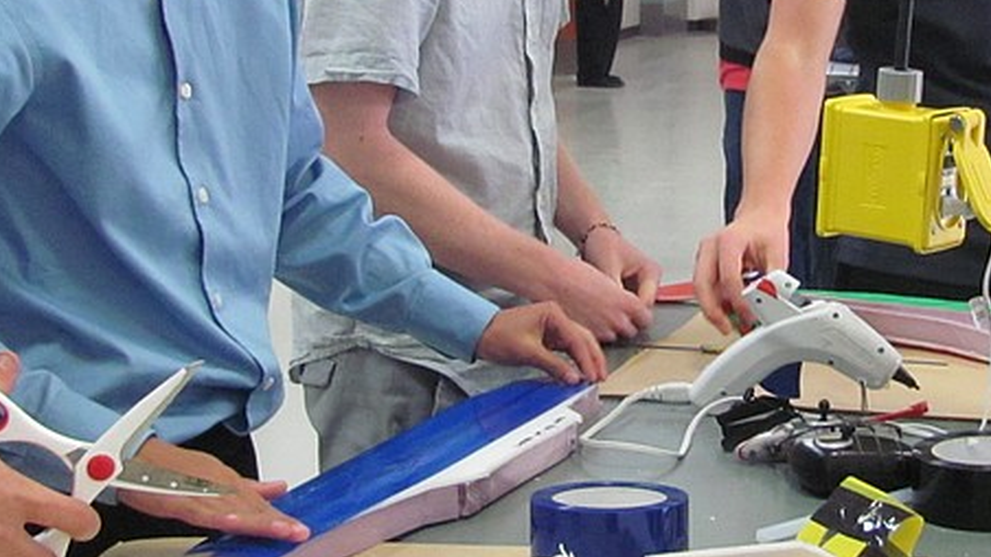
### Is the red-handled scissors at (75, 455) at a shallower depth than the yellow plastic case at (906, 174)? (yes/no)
yes

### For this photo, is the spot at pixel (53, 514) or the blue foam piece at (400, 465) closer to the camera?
the spot at pixel (53, 514)

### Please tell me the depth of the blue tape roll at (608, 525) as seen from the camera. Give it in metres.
roughly 2.046 m

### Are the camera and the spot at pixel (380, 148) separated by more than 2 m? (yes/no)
yes

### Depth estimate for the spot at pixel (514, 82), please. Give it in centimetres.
roughly 280.8 cm

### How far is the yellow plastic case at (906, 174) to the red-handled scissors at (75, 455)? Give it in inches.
roughly 32.4 in

